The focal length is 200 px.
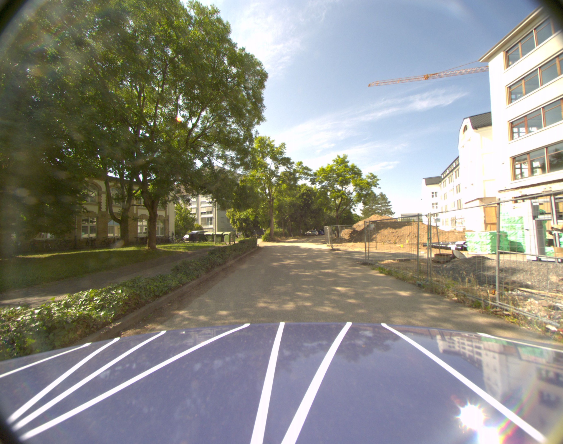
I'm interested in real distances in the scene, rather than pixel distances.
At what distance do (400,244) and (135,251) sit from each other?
23158 mm

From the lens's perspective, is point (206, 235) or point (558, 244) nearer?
point (558, 244)

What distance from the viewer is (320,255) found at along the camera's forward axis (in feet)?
43.8

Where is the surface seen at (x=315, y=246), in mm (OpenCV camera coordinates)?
(3374, 2285, 20363)

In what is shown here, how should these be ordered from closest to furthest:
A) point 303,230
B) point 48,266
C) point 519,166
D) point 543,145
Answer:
point 48,266 < point 543,145 < point 519,166 < point 303,230

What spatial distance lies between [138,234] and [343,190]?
86.8 feet

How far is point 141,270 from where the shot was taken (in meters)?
8.01

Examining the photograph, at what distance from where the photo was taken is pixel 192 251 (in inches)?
562

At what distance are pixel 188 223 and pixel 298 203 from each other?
25994mm

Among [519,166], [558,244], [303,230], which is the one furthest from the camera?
[303,230]

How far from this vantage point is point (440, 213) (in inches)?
2709

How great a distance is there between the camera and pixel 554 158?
70.3 ft

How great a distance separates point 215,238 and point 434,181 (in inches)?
3170

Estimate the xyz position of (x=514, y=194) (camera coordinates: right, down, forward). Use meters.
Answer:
(23.86, -3.06, 20.32)

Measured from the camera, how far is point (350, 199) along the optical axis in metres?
25.7

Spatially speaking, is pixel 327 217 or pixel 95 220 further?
pixel 327 217

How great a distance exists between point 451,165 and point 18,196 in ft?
255

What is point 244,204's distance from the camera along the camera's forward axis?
12.2 m

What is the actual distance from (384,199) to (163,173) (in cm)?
8517

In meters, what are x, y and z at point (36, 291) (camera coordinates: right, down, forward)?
(-6.77, 1.86, 5.43)

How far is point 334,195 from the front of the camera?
24.8 metres

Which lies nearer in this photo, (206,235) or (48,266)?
(48,266)

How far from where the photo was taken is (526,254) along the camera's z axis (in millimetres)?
6966
